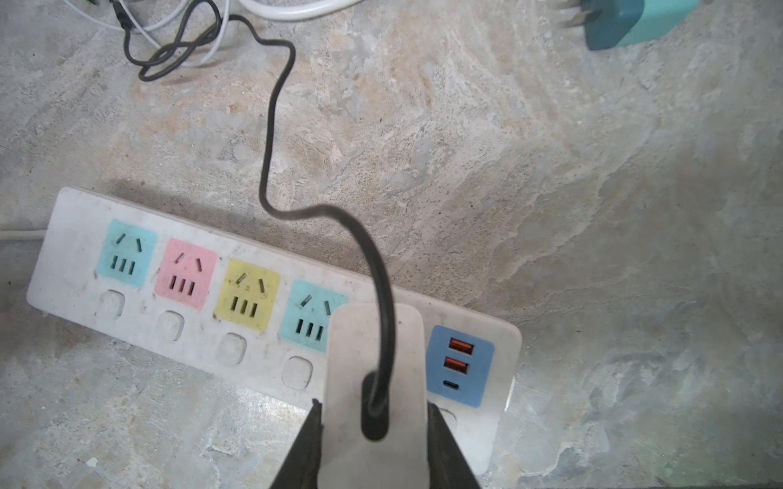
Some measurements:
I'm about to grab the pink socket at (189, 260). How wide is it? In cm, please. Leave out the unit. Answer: 3.4
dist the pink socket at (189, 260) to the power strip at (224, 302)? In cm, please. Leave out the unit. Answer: 3.4
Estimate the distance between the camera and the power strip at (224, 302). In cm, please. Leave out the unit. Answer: 16.4
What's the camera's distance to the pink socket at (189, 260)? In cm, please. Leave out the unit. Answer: 16.8
